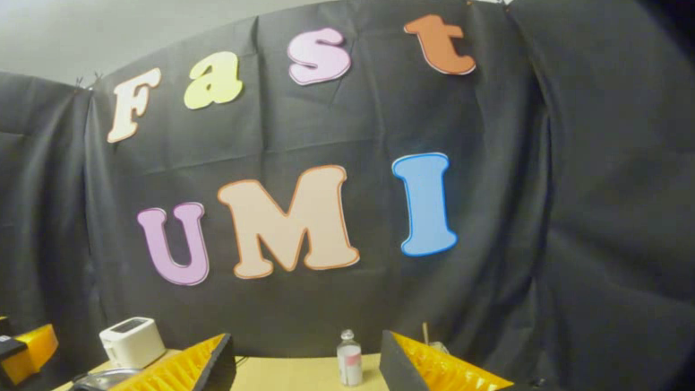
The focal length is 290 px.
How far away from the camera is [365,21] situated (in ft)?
2.165

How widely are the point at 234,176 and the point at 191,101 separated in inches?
11.67

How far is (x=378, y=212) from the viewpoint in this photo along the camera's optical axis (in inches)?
26.15

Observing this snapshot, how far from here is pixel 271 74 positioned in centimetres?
67.7

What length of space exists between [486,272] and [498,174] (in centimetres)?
27.5

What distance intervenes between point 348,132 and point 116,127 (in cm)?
75.5

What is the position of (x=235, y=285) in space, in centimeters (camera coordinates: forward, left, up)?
(67.9, 28.9, -26.8)

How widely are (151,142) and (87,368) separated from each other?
1.034 metres

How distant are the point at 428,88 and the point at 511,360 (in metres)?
0.902

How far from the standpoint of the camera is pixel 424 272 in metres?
0.659

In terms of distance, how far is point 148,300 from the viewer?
0.689 meters

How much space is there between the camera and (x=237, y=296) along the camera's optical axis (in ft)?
2.227

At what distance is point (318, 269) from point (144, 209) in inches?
21.71

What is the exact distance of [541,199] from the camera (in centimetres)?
63.6

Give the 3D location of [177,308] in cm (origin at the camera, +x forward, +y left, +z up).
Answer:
(68.7, 50.0, -37.9)

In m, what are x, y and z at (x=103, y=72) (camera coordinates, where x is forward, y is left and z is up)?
(0.700, 0.893, 0.579)

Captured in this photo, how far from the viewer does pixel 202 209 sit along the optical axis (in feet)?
2.243

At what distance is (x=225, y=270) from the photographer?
0.681 metres
